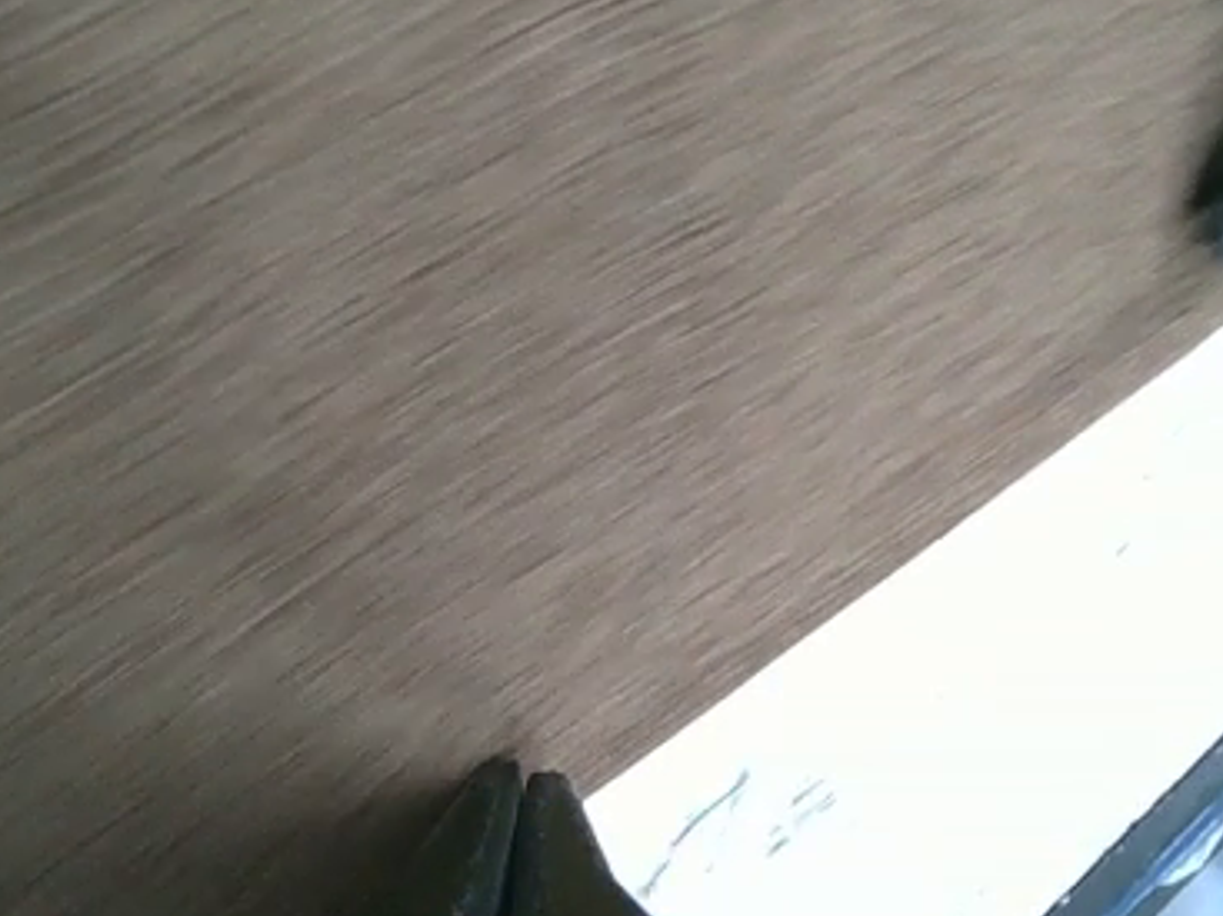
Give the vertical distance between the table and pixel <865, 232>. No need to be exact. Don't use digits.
Zero centimetres.
